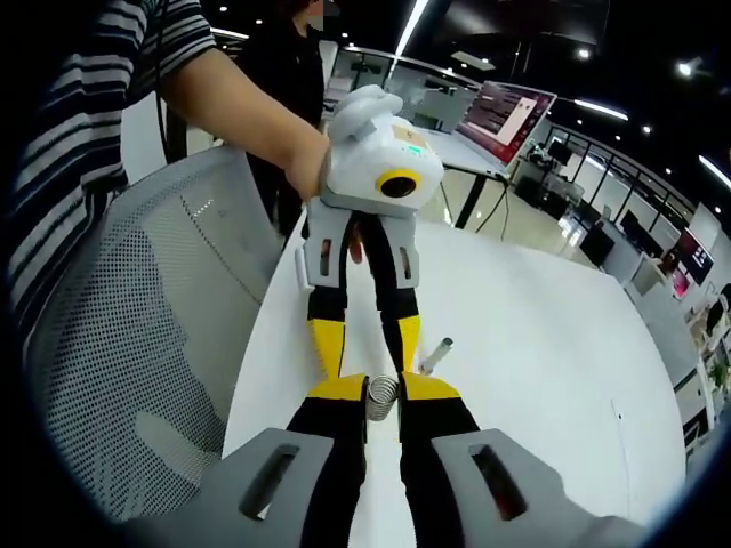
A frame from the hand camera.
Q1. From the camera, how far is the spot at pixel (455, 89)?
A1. 417.6 cm

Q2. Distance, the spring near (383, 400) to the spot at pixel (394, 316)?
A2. 7.2 cm

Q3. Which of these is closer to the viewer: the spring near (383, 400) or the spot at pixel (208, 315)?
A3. the spring near (383, 400)

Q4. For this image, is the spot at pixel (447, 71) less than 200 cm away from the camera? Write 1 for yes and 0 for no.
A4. 0

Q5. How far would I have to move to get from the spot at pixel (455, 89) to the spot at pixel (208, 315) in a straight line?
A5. 613.8 cm

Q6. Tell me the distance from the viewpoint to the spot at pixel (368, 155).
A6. 12.3 cm

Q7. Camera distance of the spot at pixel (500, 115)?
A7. 48.4 cm

